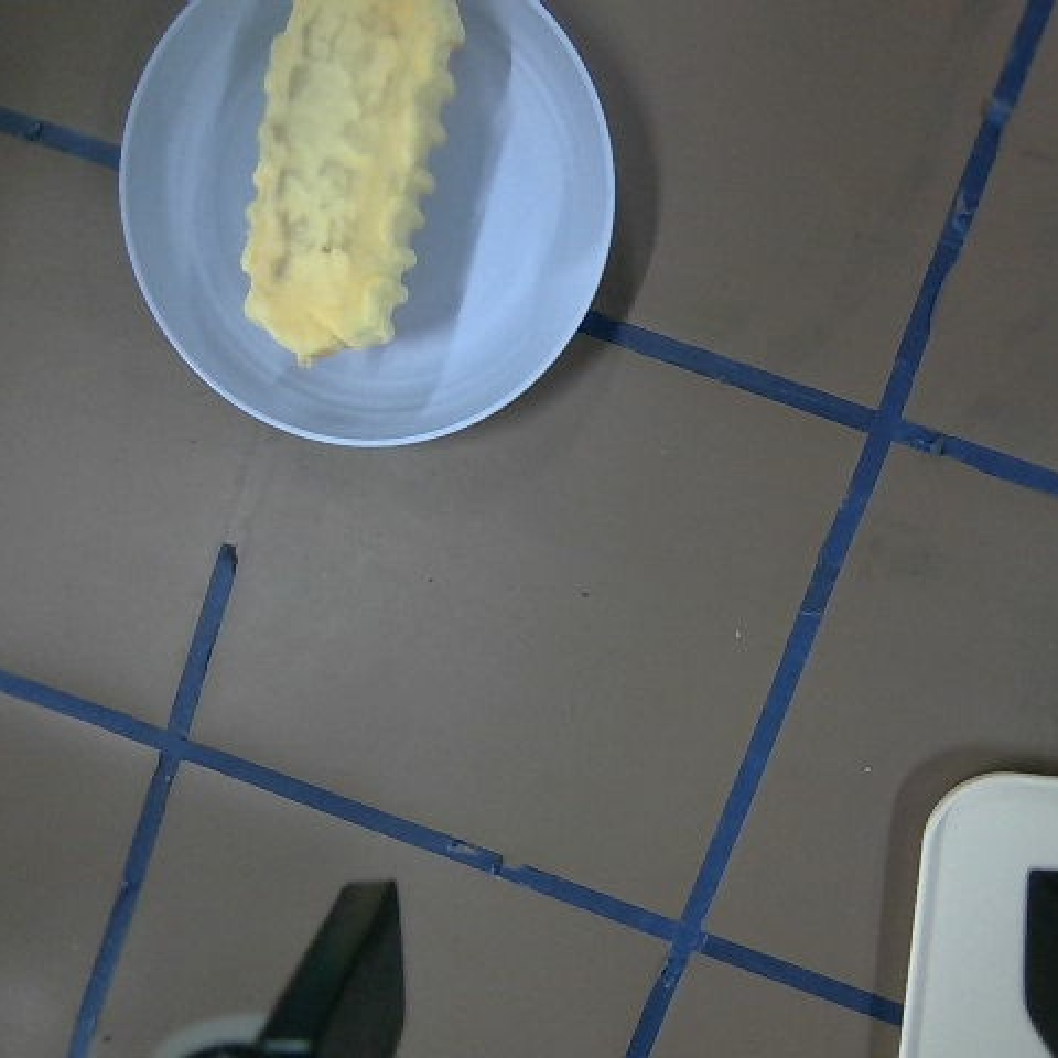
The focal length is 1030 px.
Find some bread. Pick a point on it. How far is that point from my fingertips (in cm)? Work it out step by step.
Where the fingertips would meet: pixel (705, 898), depth ≈ 16.0 cm
Bread: pixel (351, 164), depth ≈ 37.9 cm
Forward = object depth − fingertip depth = 37.9 − 16.0 = 21.9 cm
Right of the fingertips ≈ -11.5 cm
Down from the fingertips ≈ -19.3 cm
Total distance = √(forward² + right² + down²) = √(21.9² + (-11.5)² + (-19.3)²) = 31.4 cm
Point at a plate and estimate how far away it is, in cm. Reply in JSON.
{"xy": [514, 219], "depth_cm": 42.1}
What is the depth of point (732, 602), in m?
0.435
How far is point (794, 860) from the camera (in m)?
0.444
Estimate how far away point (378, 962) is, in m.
0.133
